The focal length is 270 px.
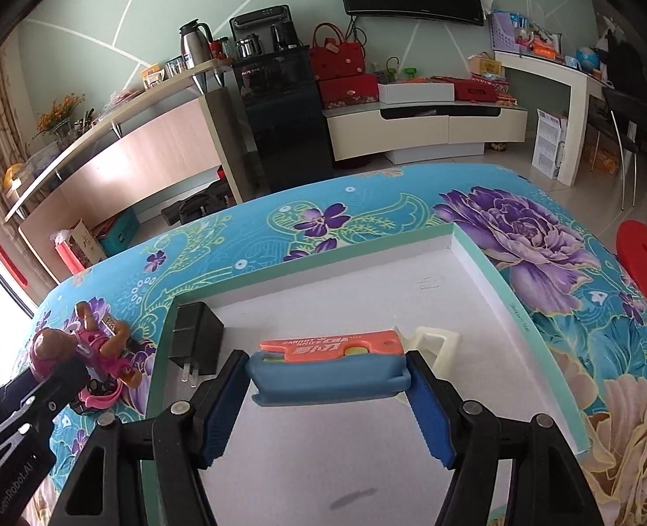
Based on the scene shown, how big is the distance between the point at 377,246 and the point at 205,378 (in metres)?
0.193

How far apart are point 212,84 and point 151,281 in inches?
54.24

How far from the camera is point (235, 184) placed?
94.7 centimetres

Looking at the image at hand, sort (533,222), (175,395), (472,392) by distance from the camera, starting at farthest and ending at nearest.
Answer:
(533,222) > (175,395) > (472,392)

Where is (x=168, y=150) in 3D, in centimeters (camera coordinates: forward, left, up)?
(116.2, 81.3, 61.0)

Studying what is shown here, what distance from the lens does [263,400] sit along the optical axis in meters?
0.096

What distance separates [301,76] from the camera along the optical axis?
935 mm

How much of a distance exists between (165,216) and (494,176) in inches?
53.73

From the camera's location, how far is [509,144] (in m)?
1.501

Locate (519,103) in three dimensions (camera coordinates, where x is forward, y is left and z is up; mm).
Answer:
(1293, -1397, 1193)

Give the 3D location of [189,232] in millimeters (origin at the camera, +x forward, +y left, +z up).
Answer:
(369, 202, 49)

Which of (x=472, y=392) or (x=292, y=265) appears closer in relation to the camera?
(x=472, y=392)

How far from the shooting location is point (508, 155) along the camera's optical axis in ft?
4.534

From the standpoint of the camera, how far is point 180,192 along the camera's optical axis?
1508mm

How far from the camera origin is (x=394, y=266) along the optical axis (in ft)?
0.822

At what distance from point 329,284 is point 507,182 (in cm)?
32.4

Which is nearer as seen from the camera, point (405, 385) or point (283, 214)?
point (405, 385)

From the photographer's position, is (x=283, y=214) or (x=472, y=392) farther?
(x=283, y=214)

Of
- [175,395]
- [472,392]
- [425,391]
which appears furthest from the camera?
[175,395]

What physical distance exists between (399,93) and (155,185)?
4.568ft

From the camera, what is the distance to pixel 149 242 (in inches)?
15.44

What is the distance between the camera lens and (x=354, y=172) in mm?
1365

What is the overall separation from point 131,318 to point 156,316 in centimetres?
4.8
